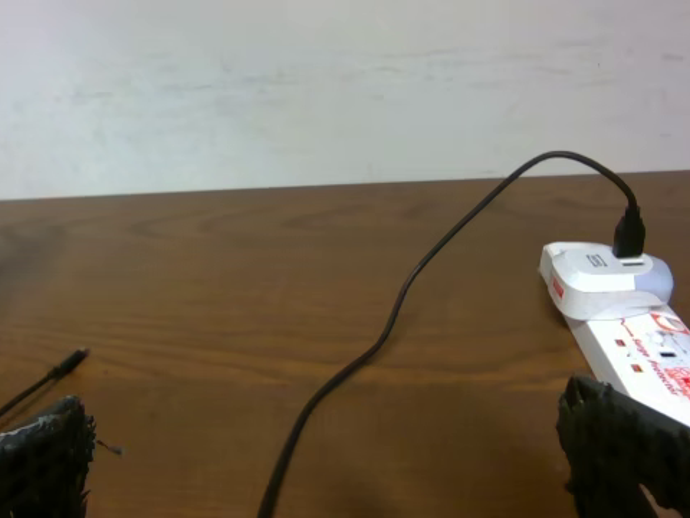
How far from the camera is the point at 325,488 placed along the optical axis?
0.255 m

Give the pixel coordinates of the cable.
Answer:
(419, 266)

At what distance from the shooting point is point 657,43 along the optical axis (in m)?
0.513

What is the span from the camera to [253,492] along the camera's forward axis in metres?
0.254

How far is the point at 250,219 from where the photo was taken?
21.55 inches

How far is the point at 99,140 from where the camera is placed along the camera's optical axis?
0.605 metres

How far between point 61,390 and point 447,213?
1.325ft

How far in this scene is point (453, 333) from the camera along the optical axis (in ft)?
1.173

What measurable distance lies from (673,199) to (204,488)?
0.533 metres

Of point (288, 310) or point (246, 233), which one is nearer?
point (288, 310)

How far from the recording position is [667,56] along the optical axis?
0.519 metres

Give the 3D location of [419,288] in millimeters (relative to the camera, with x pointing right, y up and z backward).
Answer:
(63, -26, -410)

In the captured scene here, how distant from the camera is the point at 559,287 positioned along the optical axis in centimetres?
33.3

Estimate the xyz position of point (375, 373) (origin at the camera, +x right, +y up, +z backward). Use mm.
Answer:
(21, -79, -327)

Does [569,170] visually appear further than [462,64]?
Yes

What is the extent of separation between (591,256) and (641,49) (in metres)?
0.325

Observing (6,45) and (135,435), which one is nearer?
(135,435)

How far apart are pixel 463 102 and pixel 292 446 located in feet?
1.446
